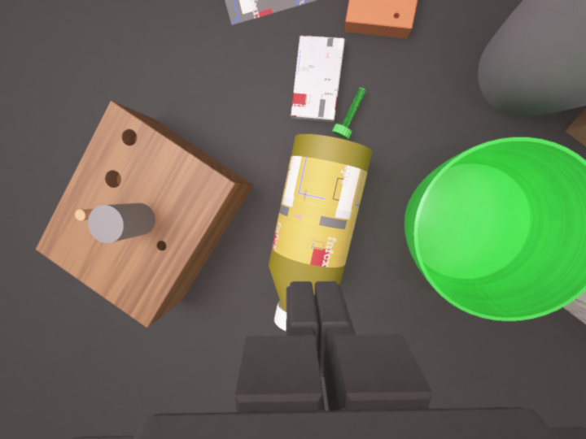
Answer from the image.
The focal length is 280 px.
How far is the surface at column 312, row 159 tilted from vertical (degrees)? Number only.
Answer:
68
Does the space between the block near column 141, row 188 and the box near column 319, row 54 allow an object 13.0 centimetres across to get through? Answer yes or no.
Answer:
No.
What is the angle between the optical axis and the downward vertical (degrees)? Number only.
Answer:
9
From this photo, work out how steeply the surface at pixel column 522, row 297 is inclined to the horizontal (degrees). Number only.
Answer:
83
